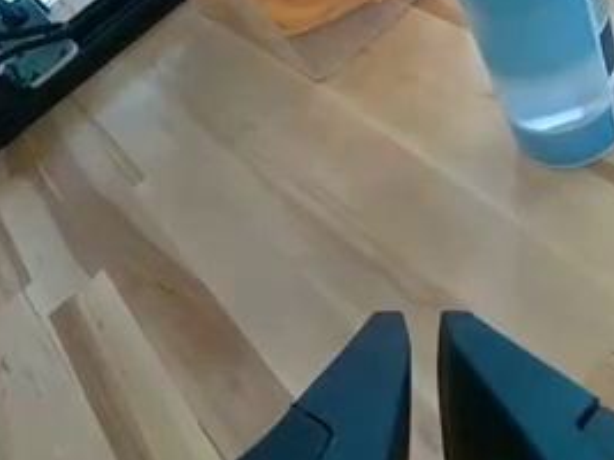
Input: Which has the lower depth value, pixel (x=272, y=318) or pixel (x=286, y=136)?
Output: pixel (x=272, y=318)
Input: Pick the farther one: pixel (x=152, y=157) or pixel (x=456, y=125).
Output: pixel (x=152, y=157)
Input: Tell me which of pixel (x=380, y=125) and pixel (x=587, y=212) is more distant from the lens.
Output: pixel (x=380, y=125)
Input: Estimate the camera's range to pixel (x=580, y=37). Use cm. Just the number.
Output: 30.4
